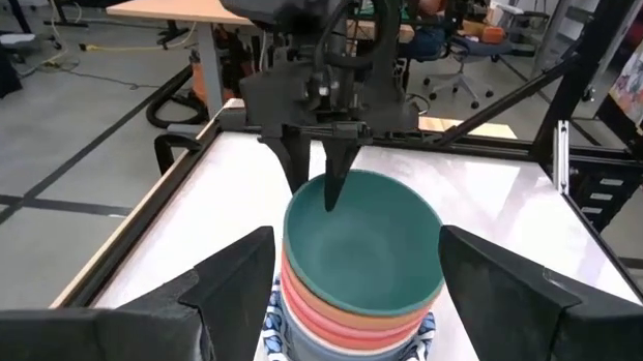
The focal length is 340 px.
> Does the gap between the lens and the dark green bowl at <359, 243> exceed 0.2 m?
yep
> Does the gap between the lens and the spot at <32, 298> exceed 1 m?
yep
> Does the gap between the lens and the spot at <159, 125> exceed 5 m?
nope
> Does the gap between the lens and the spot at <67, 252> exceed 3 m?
nope
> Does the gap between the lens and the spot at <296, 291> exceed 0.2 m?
yep
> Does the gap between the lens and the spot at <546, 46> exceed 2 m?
yep
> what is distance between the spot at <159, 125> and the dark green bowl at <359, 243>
Best guess: 2.60 m.
